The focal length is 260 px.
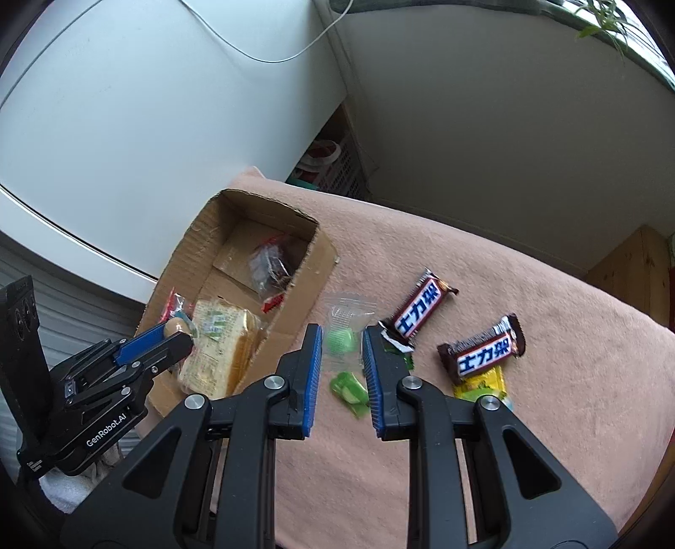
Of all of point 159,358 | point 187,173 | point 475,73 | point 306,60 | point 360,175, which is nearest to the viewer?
point 159,358

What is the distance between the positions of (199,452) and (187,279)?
29.4 centimetres

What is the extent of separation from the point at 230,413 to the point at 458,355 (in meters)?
0.18

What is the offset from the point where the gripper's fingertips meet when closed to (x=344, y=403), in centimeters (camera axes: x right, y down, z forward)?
(0.5, 9.1, 9.0)

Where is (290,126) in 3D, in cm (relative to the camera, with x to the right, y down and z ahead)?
(-10.0, -29.0, 47.8)

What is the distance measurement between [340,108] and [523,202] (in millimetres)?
617

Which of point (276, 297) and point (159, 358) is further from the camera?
point (276, 297)

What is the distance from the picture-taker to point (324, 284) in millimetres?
268

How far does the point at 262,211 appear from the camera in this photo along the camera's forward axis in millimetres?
292

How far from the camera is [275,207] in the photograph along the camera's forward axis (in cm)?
25.8

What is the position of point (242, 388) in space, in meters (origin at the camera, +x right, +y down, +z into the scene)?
(-0.080, 0.101, 0.189)

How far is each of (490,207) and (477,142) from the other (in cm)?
28.3

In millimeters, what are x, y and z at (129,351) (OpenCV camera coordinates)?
(-157, 64, 140)

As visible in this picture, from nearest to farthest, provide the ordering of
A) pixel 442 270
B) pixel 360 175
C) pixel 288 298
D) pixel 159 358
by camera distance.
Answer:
pixel 159 358 → pixel 288 298 → pixel 442 270 → pixel 360 175

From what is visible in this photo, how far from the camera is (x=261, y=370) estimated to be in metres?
0.21

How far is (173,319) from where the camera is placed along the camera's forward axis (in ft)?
0.55

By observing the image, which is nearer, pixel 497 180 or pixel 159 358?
pixel 159 358

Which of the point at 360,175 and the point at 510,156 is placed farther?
the point at 360,175

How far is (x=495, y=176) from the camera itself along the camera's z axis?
2.023ft

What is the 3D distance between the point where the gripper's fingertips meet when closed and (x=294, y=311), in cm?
10.5

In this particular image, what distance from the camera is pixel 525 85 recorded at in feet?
1.06

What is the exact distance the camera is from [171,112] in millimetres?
255

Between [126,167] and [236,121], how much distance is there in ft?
0.66

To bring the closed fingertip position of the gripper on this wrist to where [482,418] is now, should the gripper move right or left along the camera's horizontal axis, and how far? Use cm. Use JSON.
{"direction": "right", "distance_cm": 3.9}

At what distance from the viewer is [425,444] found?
49 mm

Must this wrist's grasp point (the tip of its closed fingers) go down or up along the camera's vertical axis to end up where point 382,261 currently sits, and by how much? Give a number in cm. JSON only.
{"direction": "up", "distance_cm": 4.2}

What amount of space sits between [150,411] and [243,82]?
537mm
